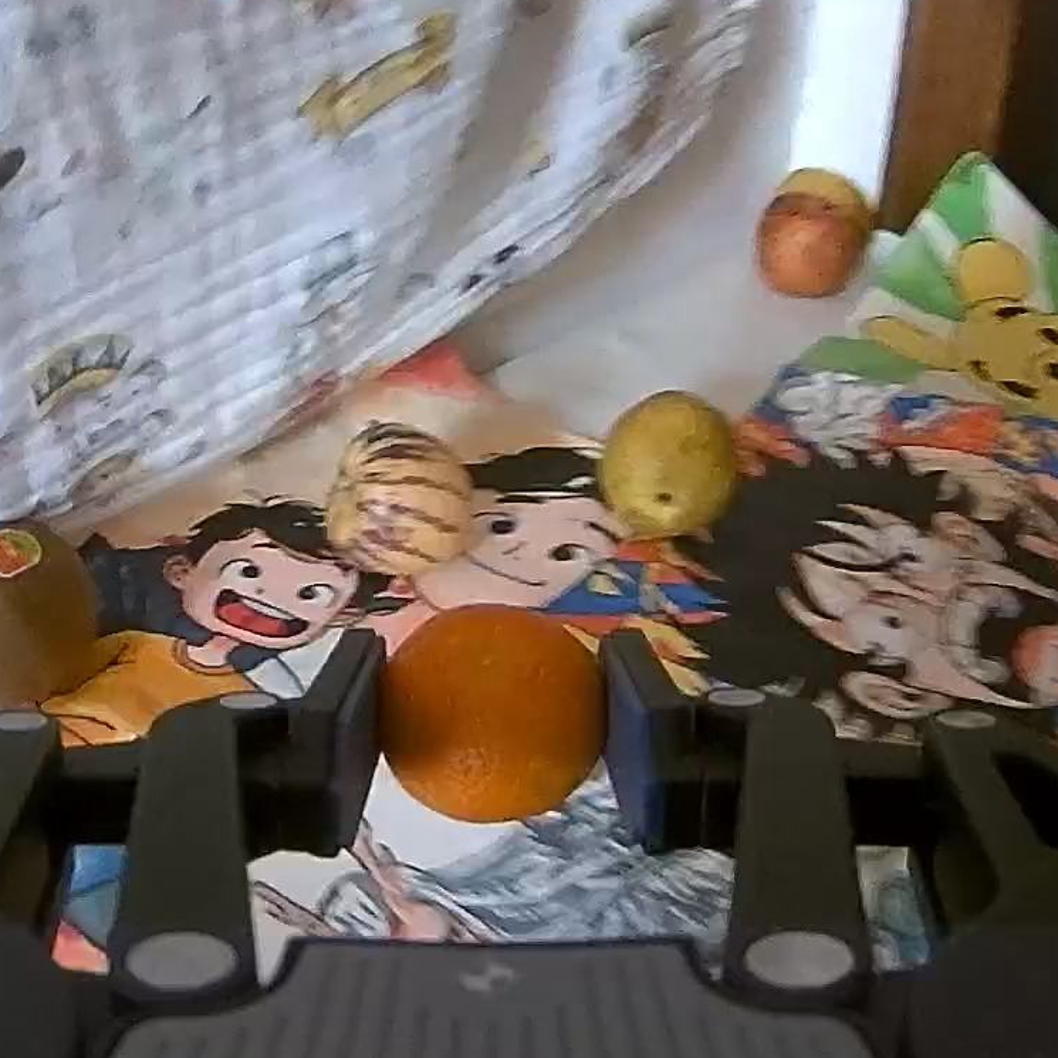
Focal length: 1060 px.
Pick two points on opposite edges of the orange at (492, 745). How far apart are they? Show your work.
Actual size ~ 3.0 cm
Endpoints: (492, 605), (492, 821)
Size in the image = 821 - 605 = 216 px
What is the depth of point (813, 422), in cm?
49.2
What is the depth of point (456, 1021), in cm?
5.3
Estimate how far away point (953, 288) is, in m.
0.62
